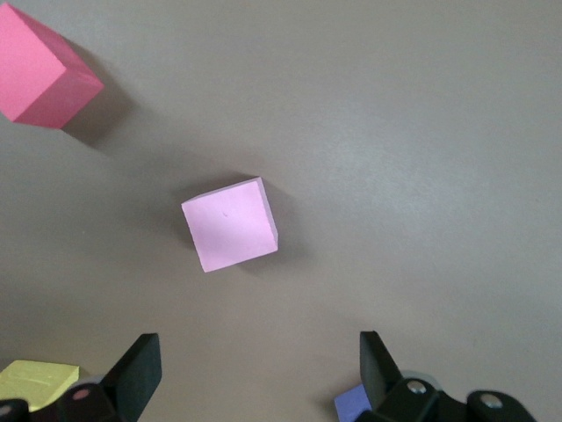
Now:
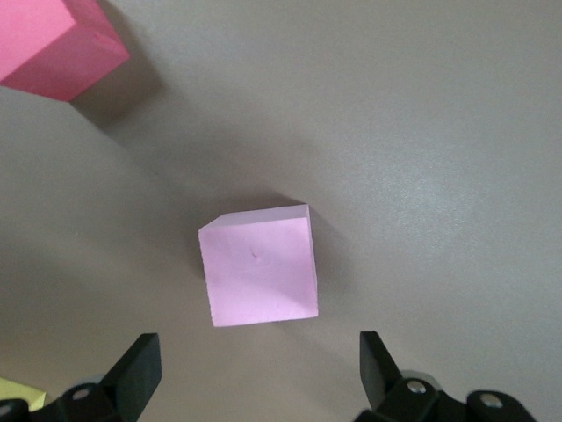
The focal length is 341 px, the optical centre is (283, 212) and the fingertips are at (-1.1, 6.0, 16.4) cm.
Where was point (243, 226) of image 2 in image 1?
[213, 195]
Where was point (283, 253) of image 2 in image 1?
[245, 209]
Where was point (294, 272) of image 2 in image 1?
[255, 221]
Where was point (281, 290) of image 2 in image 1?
[248, 236]
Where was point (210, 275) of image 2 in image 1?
[195, 234]
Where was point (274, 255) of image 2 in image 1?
[239, 212]
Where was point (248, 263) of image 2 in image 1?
[221, 221]
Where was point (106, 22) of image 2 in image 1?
[82, 62]
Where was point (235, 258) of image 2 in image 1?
[211, 219]
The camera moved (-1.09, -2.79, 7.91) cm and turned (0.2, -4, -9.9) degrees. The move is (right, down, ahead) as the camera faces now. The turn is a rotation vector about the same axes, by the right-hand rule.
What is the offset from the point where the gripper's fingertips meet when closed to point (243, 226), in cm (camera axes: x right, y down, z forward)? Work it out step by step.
Match in image 1: (213, 195)
Lens distortion: small
With the camera's turn undone = (213, 195) rotated by (-0.2, 4, 9.9) degrees = (241, 187)
Shift in y = 187 - 226 = -39 px
Pixels from centre = 187 - 212 = -25 px
Depth = (focal length * move down - pixels from centre * move ahead) / shift = (341 * (-2.79) - (-25) * 7.91) / (-39) = (-951.39 - (-197.75)) / (-39) = -753.64 / (-39) = 19.3 cm
Right of the camera = (x - centre x) * depth / focal length = (243 - 283) * 19.3 / 341 = -2.3 cm
Down from the camera = (y - centre y) * depth / focal length = (226 - 212) * 19.3 / 341 = 0.8 cm
Offset = (right, down, depth) - fingertips = (-2.3, 0.8, 19.3) - (-1.1, 6.0, 16.4) = (-1.2, -5.2, 2.9) cm
Between the fingers? no
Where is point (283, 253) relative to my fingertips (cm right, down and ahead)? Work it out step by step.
Match in image 1: (245, 209)
Lens distortion: small
With the camera's turn undone = (245, 209) rotated by (-0.2, 4, 9.9) degrees = (270, 206)
Shift in y = 206 - 253 = -47 px
Pixels from centre = 206 - 212 = -6 px
Depth = (focal length * move down - pixels from centre * move ahead) / shift = (341 * (-2.79) - (-6) * 7.91) / (-47) = (-951.39 - (-47.46)) / (-47) = -903.93 / (-47) = 19.2 cm
Right of the camera = (x - centre x) * depth / focal length = (283 - 283) * 19.2 / 341 = 0.0 cm
Down from the camera = (y - centre y) * depth / focal length = (253 - 212) * 19.2 / 341 = 2.3 cm
Offset = (right, down, depth) - fingertips = (0.0, 2.3, 19.2) - (-1.1, 6.0, 16.4) = (1.1, -3.7, 2.8) cm
Between the fingers? no
